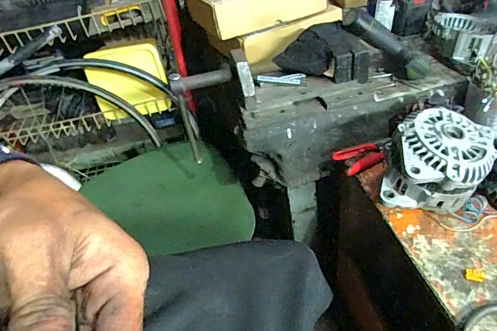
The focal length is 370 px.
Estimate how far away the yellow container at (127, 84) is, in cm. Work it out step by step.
Opposite edges: (87, 81), (163, 65)
Actual size ≈ 21.1 cm
Size in the image = √((163 - 87)² + (81 - 65)²) = 78 px
Depth = focal length · actual size / size in the image = 370 · 21.1 / 78 = 100.1 cm
